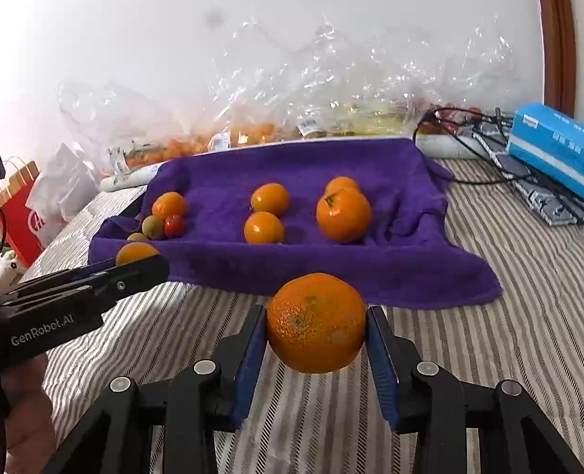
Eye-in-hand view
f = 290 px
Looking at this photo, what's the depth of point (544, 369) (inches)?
4.1in

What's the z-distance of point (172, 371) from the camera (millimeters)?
165mm

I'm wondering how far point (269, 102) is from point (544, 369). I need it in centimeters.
49.5cm

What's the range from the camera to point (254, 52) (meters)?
0.434m

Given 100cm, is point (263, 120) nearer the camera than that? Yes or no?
yes

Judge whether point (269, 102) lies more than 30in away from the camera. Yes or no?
no

